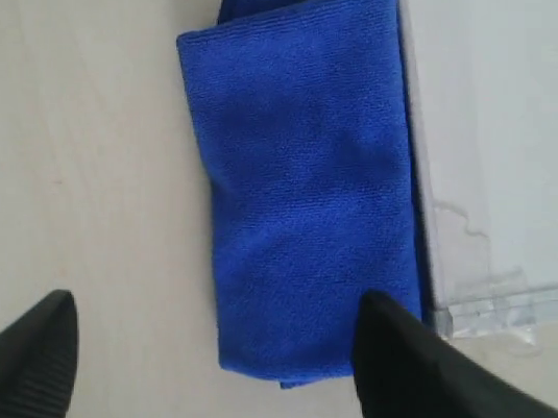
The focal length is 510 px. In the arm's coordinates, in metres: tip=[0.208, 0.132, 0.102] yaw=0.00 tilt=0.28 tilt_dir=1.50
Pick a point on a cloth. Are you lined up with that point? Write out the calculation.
Cloth: at (309, 170)
Going straight down, the gripper lands at: (213, 251)
Gap right in the image ≈ 0.036 m
Gap up in the image ≈ 0.034 m
Image right, in the arm's axes = (cos(yaw), sin(yaw)) = (cos(0.00), sin(0.00)) = (1.000, 0.000)
Image up, in the arm's axes = (-sin(yaw), cos(yaw)) = (0.000, 1.000)
Move = gap right × image right + gap up × image up = 0.036 × (1.000, 0.000) + 0.034 × (0.000, 1.000) = (0.036, 0.034) m
Target = tip + move = (0.208, 0.132) + (0.036, 0.034) = (0.244, 0.166) m
Length of the move = √(0.036² + 0.034²) = 0.050 m
Lined up (within 0.02 m)? 0.050 ≥ 0.02, so no
